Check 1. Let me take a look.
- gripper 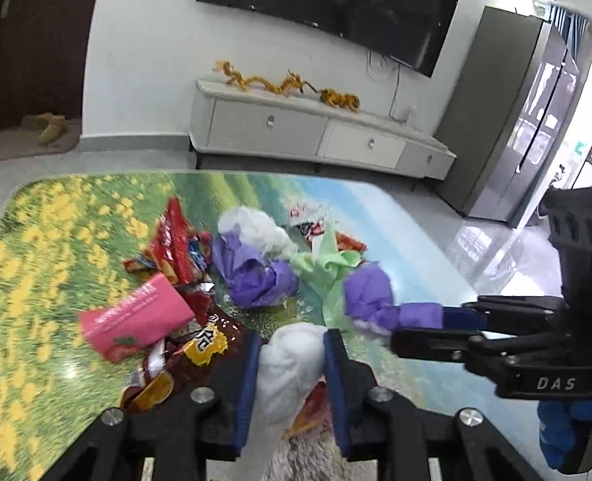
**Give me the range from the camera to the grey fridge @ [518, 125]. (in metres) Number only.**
1.6

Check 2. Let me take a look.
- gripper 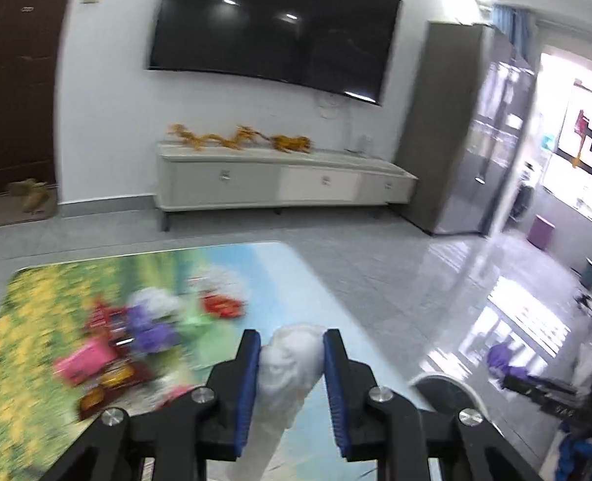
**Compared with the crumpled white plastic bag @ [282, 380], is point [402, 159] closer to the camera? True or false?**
false

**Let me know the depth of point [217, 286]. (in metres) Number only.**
0.5

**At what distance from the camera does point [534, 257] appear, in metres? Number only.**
2.6

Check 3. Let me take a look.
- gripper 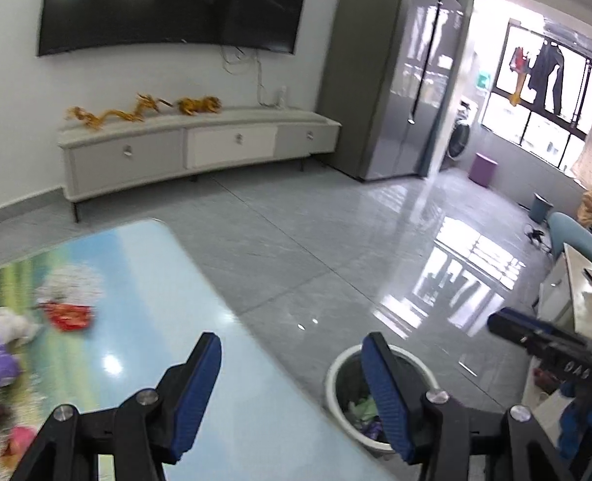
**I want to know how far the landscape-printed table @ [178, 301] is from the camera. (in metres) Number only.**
0.4

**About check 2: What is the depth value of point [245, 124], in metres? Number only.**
1.7

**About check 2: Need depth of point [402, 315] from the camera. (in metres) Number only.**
1.3

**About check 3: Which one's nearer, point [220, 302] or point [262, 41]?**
point [220, 302]

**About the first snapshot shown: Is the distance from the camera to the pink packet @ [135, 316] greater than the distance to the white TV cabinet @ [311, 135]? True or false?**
false

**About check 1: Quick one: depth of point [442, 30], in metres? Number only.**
1.5

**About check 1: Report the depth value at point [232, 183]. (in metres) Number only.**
0.4

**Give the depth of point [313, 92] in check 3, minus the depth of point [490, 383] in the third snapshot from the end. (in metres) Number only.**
1.9

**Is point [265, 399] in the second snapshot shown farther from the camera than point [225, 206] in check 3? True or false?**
false

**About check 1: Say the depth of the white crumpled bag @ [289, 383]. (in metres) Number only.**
0.1

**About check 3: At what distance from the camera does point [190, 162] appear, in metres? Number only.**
1.5

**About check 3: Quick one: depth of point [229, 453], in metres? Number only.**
0.2

